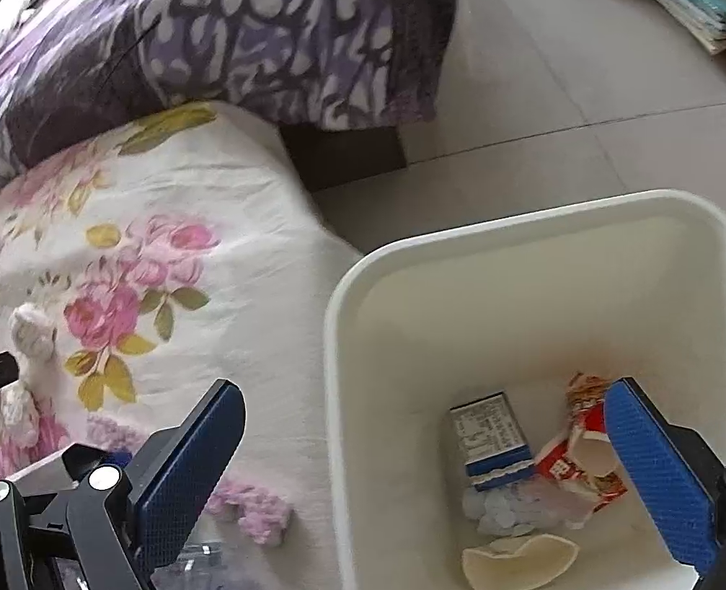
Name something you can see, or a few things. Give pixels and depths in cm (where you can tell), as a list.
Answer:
- white bin [571, 205]
- red wrapper [579, 461]: 32.7 cm
- pale peel [516, 563]: 26.9 cm
- blue-and-white carton [491, 440]: 36.9 cm
- purple duvet [254, 6]: 36.0 cm

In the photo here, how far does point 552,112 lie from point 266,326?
22.20 inches

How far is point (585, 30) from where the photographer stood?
66.2 cm

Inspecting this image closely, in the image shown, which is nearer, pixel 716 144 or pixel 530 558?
pixel 530 558

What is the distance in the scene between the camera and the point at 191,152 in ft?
1.134

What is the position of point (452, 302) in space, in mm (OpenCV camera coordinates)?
(51, 5, 253)

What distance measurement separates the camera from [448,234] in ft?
0.719

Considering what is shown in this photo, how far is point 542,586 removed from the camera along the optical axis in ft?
0.859

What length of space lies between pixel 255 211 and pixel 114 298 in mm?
120

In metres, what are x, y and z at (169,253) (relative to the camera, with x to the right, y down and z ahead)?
(-0.134, -0.026, 0.285)

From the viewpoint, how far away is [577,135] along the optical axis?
55.1 cm

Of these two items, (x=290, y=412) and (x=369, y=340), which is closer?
(x=290, y=412)

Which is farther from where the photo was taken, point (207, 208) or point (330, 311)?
point (207, 208)

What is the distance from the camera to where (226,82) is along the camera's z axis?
41.2 cm

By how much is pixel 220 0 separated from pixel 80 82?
0.665ft

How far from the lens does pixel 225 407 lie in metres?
0.100

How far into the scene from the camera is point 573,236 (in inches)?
8.34

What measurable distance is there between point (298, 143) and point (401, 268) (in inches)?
15.28
